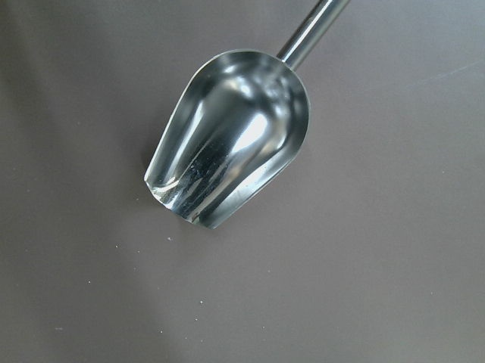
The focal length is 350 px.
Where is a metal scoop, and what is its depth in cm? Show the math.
Position in the image: (227, 162)
Edge pixels: (195, 74), (307, 130)
Size in pixels = sqrt((307 - 195)**2 + (130 - 74)**2) = 125 px
True size ~ 9.3 cm
Distance from the camera = focal length * true size / size in pixels = 350 * 9.3 / 125 = 26.0 cm
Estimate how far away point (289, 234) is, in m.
0.313
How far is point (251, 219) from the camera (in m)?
0.308
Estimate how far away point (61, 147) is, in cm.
28.3
